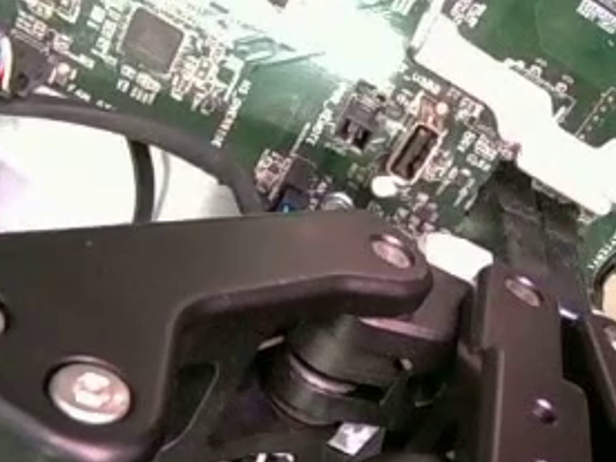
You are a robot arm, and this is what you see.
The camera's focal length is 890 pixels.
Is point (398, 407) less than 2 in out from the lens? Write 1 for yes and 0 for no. 0
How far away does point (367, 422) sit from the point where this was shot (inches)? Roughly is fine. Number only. 4
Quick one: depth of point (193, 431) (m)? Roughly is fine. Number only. 0.10
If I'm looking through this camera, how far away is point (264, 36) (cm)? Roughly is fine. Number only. 19
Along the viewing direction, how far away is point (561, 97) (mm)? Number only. 185
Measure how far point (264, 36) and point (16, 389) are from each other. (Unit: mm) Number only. 133
